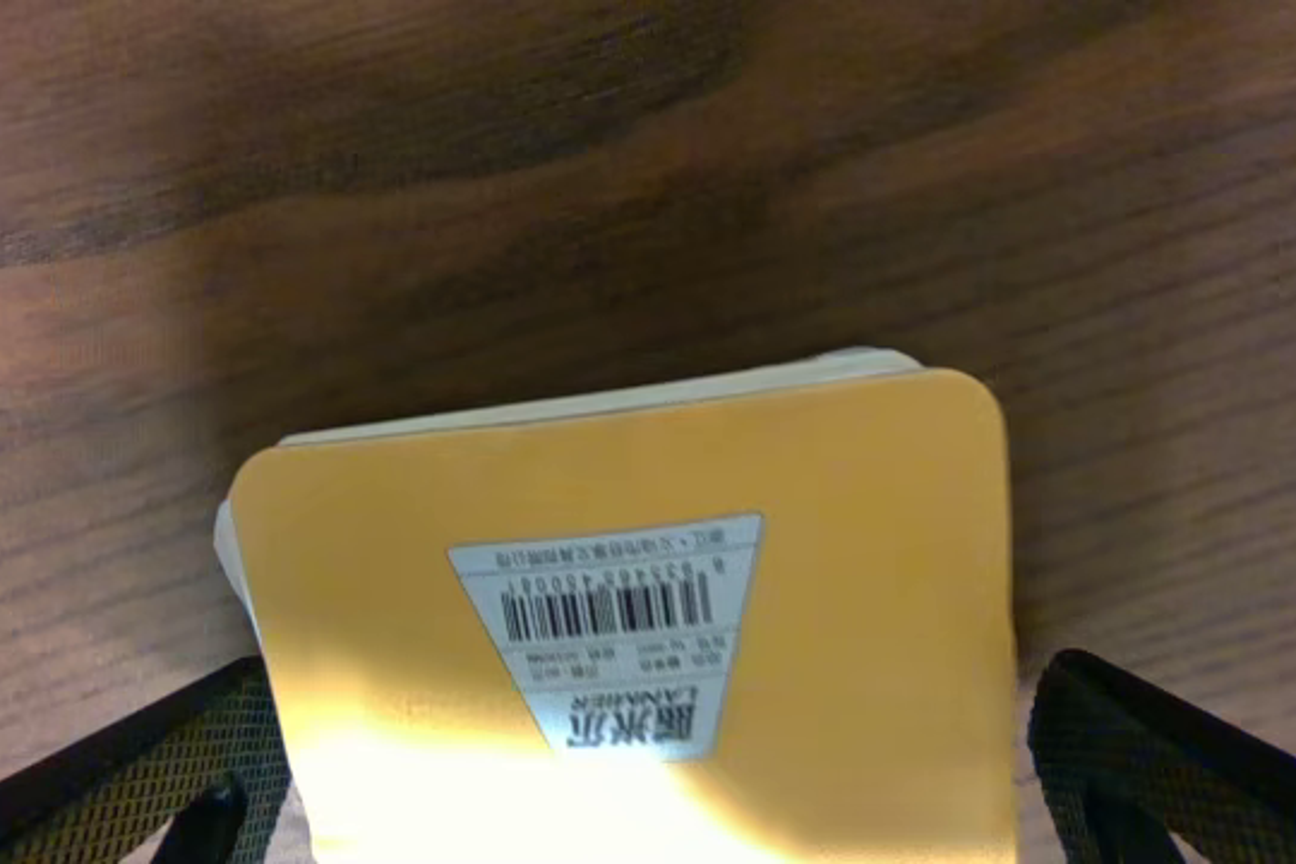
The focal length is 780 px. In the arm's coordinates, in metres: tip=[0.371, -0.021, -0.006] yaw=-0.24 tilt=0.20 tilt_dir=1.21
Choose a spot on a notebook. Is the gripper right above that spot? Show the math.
Notebook: at (630, 603)
Spot straight below the gripper: (656, 714)
Error right in the picture ≈ -0.003 m
Error up in the picture ≈ 0.020 m
Picture right, in the arm's axes = (cos(yaw), sin(yaw)) = (cos(-0.24), sin(-0.24)) = (0.971, -0.238)
Picture up, in the arm's axes = (-sin(yaw), cos(yaw)) = (0.238, 0.971)
Move = error right × picture right + error up × picture up = -0.003 × (0.971, -0.238) + 0.020 × (0.238, 0.971) = (0.002, 0.020) m
Goal = tip + move = (0.371, -0.021) + (0.002, 0.020) = (0.373, -0.001) m
Length of the move = √(0.002² + 0.020²) = 0.02010 m
Lined up (within 0.02 m)? 0.02010 ≥ 0.02, so no
